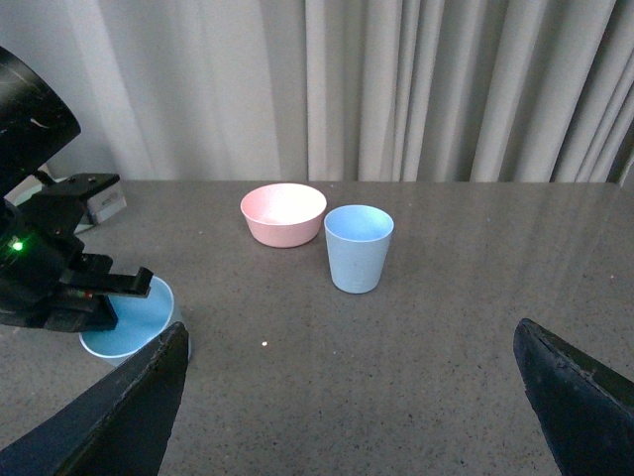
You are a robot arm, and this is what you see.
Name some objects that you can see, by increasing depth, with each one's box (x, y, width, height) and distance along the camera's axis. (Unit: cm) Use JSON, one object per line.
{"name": "pink bowl", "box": [241, 183, 86, 65], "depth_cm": 61.9}
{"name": "white curtain", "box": [0, 0, 634, 181], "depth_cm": 62.7}

